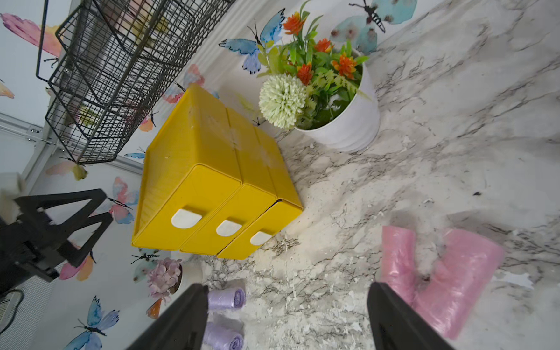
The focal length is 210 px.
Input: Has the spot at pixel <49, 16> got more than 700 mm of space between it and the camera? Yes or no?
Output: no
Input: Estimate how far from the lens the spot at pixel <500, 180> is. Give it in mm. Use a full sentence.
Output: The camera is separated from the spot at pixel <500, 180> by 242 mm.
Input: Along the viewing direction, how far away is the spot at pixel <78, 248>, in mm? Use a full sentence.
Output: The camera is separated from the spot at pixel <78, 248> by 327 mm.
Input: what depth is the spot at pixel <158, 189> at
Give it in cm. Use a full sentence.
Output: The distance between the lens and the spot at pixel <158, 189> is 33.1 cm.
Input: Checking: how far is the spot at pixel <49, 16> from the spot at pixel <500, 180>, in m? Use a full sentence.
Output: The distance of the spot at pixel <49, 16> from the spot at pixel <500, 180> is about 0.695 m.
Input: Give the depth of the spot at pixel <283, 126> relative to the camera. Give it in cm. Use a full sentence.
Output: Measured from the camera, the spot at pixel <283, 126> is 29.0 cm away.
